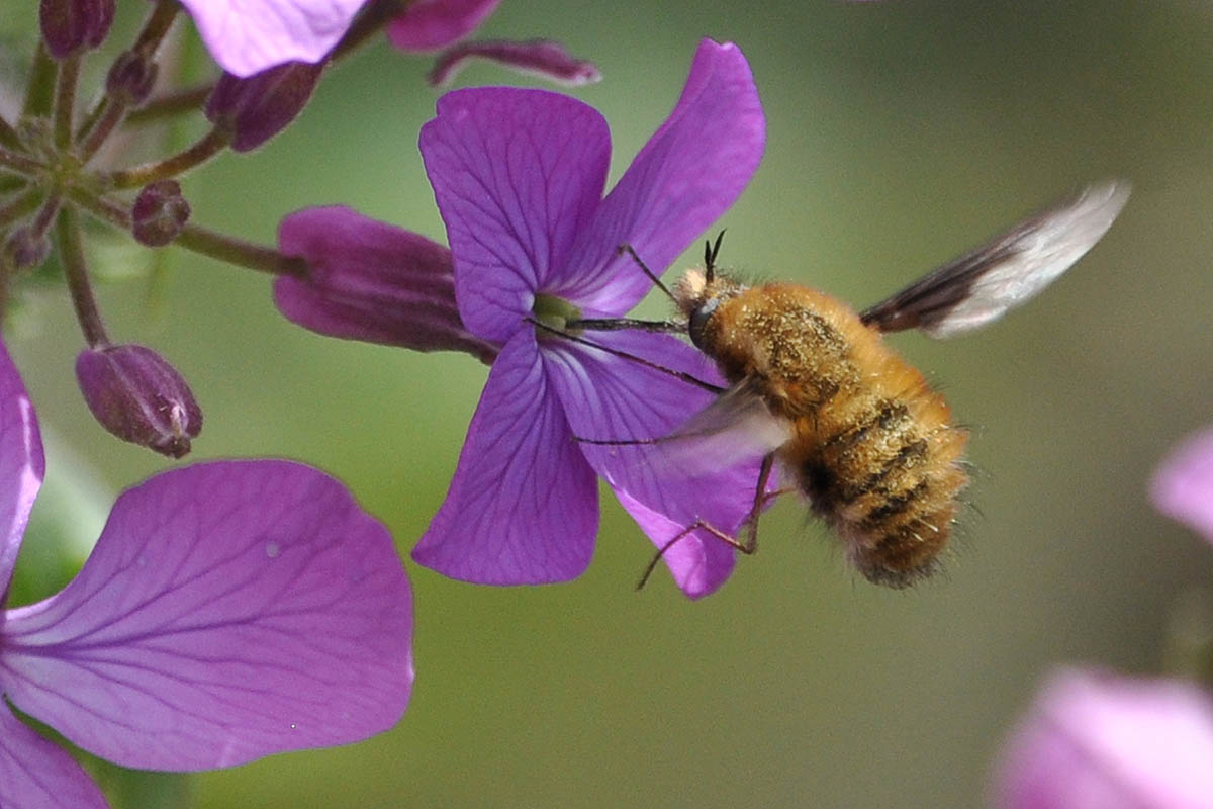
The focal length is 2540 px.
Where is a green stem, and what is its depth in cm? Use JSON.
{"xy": [201, 239], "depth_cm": 8.6}
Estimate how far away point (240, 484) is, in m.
0.076
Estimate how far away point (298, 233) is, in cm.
8.7
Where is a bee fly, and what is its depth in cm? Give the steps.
Pixel: (862, 384)
Edge pixels: (644, 573), (1124, 200)
Size in pixels = √((1124 - 644)² + (573 - 200)²) = 608 px
True size ≈ 2.0 cm
Distance from the camera = focal length · true size / size in pixels = 2540 · 2.0 / 608 = 8.4 cm
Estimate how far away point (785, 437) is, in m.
0.079
